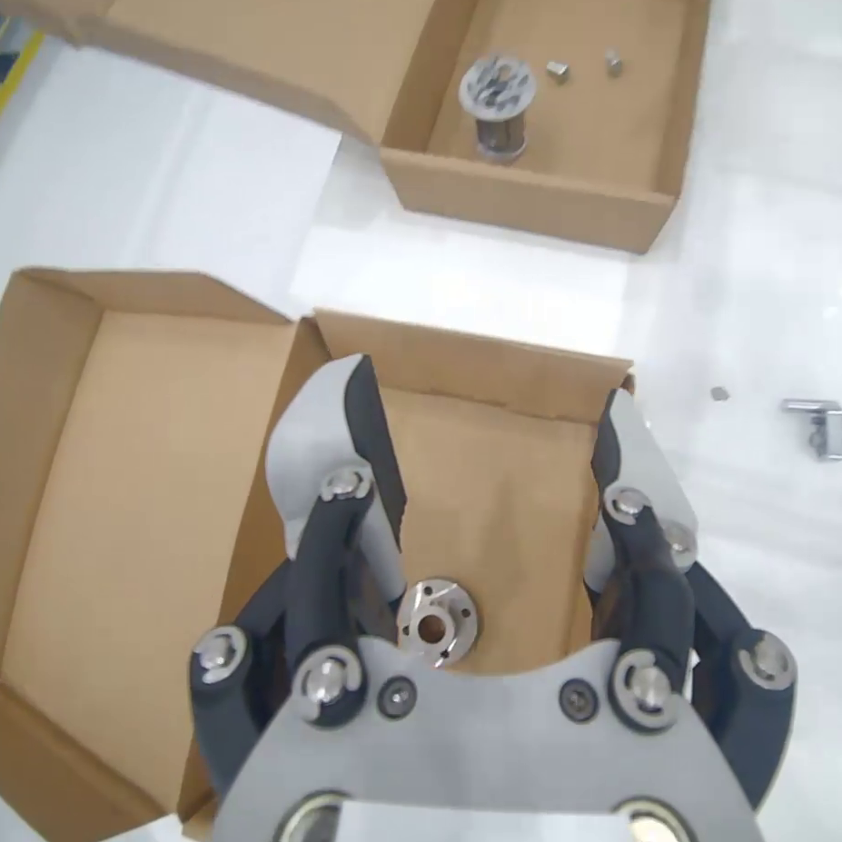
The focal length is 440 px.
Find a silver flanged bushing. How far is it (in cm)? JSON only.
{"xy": [496, 89], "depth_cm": 31.2}
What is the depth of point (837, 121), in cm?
34.6
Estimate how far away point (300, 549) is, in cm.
8.4
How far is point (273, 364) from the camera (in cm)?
27.6
